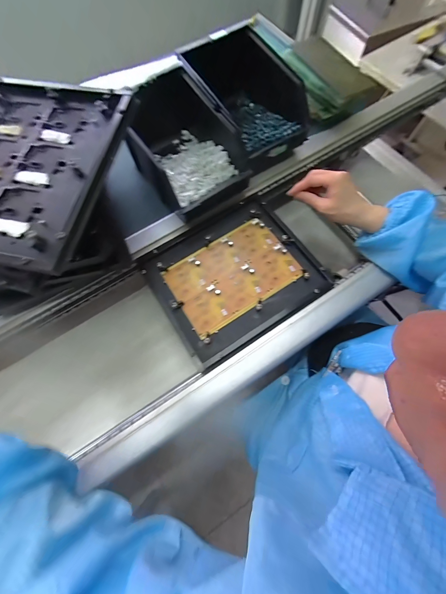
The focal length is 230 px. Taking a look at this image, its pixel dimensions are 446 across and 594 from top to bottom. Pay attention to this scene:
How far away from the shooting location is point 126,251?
1.368ft

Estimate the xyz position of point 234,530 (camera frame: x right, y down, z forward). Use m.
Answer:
(0.043, 0.837, 0.841)

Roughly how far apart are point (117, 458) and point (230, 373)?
0.615 feet

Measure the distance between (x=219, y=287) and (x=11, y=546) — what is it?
0.354 meters

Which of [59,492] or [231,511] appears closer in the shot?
[59,492]

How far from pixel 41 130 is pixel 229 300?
0.354 metres

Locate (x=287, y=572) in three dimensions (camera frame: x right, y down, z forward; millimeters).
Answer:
(41, 174, 148)

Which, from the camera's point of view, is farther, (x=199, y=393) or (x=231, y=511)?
(x=231, y=511)

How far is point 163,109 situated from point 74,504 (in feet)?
2.251

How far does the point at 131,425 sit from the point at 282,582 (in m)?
0.264

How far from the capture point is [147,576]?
18.6 cm

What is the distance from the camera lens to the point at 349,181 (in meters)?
0.399

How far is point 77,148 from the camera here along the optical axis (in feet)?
0.983

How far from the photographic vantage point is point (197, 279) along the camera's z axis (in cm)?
41.7

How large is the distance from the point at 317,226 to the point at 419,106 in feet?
1.240

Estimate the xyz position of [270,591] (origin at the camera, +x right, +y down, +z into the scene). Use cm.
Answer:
(2.8, 17.4, 13.8)

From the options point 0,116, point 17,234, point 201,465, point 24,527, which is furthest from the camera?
point 201,465

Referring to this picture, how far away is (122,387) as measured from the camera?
18.51 inches

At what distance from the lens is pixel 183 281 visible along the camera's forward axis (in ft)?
1.365

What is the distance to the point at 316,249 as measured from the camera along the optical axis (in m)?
0.544

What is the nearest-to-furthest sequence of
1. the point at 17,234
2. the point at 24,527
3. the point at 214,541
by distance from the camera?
the point at 24,527 → the point at 17,234 → the point at 214,541

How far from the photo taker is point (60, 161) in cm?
29.6

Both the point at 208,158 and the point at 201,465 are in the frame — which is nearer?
the point at 208,158
